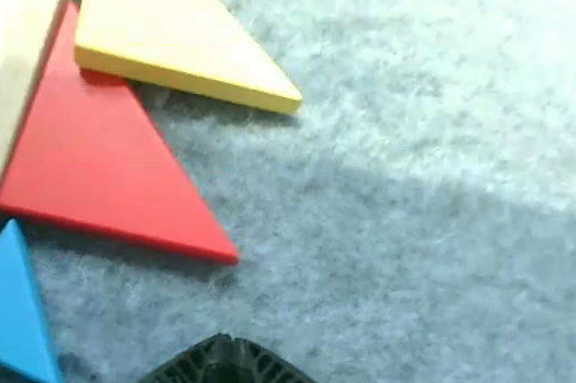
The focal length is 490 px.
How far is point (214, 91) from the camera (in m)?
0.151
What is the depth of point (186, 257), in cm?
14.8
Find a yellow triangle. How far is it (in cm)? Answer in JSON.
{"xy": [180, 42], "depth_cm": 14.9}
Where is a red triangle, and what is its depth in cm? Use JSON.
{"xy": [92, 167], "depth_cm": 13.9}
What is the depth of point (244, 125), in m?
0.159
